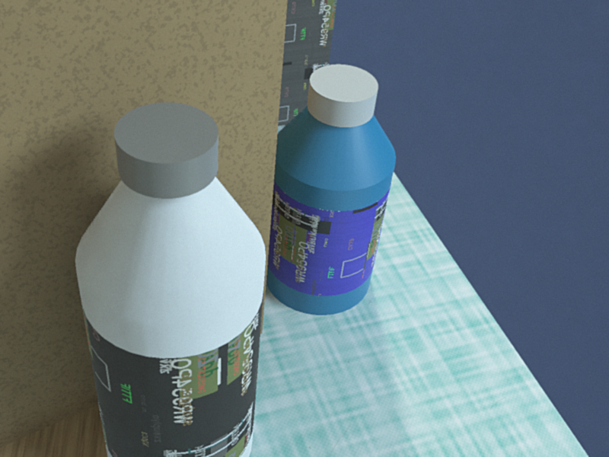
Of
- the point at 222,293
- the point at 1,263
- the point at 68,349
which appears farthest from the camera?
the point at 68,349

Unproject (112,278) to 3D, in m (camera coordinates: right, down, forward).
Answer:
(-0.059, 0.015, 0.235)

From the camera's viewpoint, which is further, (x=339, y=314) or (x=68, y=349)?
(x=339, y=314)

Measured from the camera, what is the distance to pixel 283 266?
0.381 meters

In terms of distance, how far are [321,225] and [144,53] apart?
136 millimetres

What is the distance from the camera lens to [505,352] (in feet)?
1.273

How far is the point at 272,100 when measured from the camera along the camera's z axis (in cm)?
28.6

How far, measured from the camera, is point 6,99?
0.226 metres

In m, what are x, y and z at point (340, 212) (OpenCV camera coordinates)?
(0.016, -0.007, 0.347)

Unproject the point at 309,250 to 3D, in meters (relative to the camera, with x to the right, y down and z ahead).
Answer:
(0.002, 0.010, 0.365)

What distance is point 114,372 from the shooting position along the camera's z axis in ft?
0.849

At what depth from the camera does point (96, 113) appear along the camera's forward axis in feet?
0.809

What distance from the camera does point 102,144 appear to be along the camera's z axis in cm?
25.5

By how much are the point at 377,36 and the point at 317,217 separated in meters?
0.733

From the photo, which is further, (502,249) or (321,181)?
(502,249)

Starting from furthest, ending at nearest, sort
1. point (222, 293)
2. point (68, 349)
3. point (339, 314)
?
point (339, 314), point (68, 349), point (222, 293)

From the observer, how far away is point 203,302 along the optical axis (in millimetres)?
236

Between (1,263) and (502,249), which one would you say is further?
(502,249)

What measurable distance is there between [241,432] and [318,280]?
0.098m

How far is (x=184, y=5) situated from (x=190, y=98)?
3.5 centimetres

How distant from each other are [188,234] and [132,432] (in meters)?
0.093

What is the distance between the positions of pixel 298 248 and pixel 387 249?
3.36 inches

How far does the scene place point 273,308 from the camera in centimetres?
39.6
